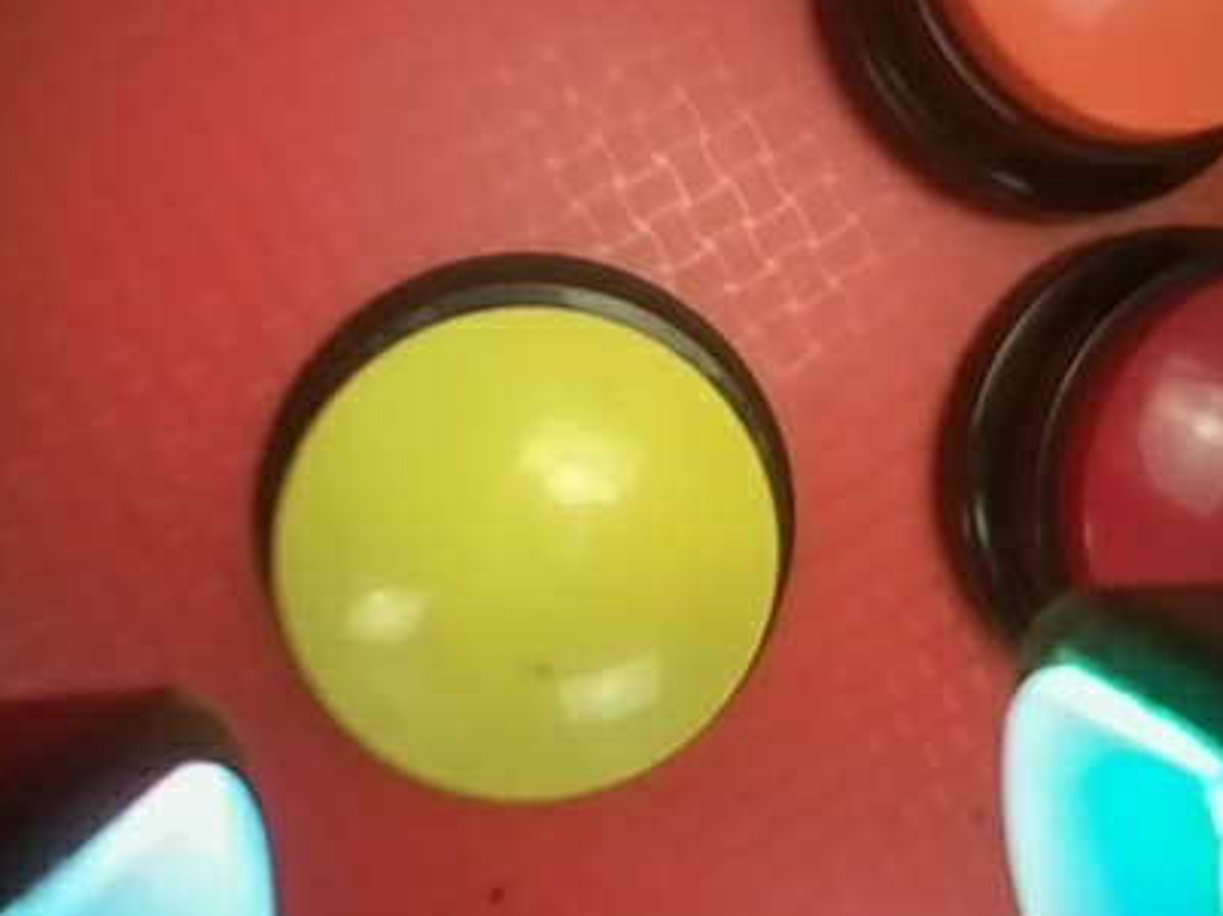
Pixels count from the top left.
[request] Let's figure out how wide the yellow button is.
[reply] About 2.8 inches, judging by the image.
